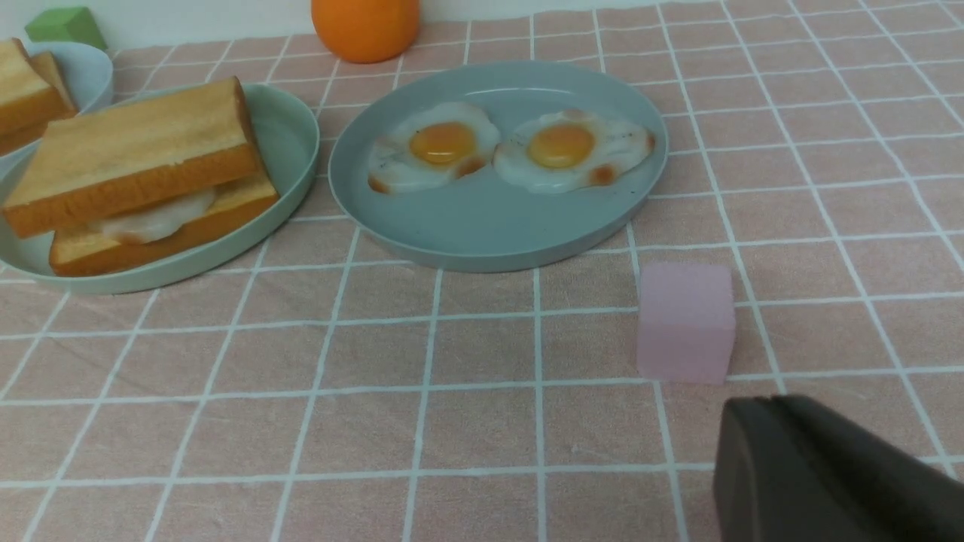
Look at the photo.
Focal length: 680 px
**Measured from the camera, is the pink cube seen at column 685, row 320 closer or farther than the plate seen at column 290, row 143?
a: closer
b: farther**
a

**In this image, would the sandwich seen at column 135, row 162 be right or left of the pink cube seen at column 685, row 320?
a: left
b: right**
a

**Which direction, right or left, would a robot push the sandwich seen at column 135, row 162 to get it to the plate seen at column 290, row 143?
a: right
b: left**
a

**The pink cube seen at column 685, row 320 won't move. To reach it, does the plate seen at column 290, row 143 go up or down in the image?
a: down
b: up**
a

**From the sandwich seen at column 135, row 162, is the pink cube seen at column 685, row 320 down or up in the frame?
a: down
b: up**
a

